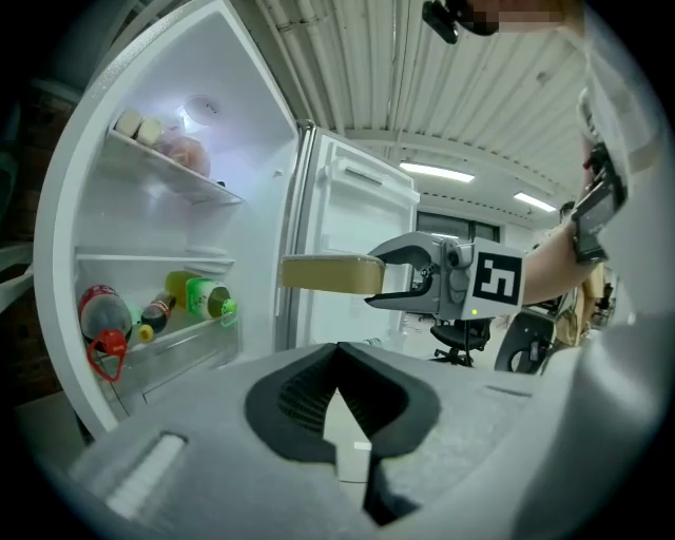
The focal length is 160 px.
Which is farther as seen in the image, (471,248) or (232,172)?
(232,172)

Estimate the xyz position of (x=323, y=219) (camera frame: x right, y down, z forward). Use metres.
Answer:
(-0.043, -0.136, 0.429)

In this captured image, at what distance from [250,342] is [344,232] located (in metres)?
0.470

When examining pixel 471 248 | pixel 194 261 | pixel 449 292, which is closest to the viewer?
pixel 471 248

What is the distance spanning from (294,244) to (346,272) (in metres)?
0.282

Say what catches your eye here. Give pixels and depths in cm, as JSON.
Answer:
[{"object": "container", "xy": [329, 273], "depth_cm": 19.3}]

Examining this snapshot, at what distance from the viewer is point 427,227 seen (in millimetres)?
3258

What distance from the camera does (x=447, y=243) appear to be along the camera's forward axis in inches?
7.04

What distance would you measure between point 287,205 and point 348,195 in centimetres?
19.4

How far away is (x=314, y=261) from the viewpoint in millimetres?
203

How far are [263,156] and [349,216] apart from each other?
35.0 centimetres

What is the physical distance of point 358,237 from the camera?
513mm

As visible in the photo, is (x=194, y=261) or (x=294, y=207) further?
(x=294, y=207)

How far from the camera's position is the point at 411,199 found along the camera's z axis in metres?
0.540

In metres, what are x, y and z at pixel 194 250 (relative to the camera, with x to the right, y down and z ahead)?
(-0.522, -0.067, 0.460)

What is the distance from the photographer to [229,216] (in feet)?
1.461

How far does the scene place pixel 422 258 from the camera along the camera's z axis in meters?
0.210

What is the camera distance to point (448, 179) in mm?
2392
